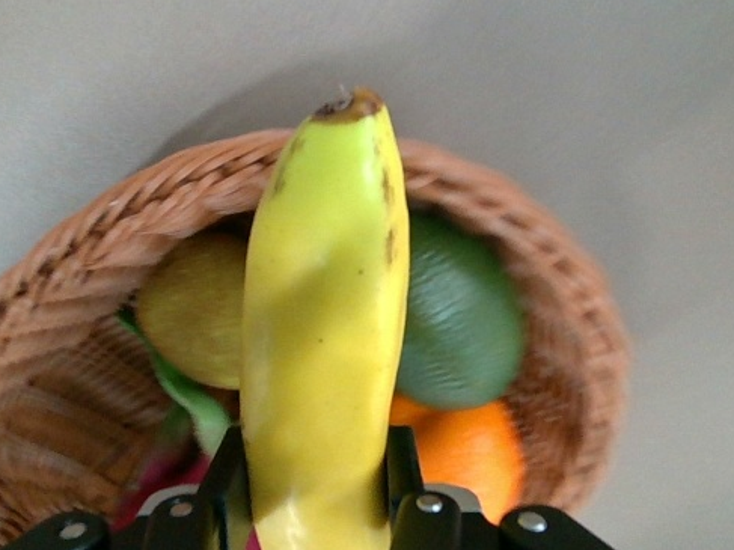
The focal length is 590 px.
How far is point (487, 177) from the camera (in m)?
0.187
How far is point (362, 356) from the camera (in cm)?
13.1
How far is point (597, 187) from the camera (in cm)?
26.2
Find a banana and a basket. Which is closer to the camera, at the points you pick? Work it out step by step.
Banana: at (326, 285), depth ~ 12.7 cm
Basket: at (24, 415), depth ~ 27.2 cm
Comparison: 12.7 < 27.2
Answer: banana
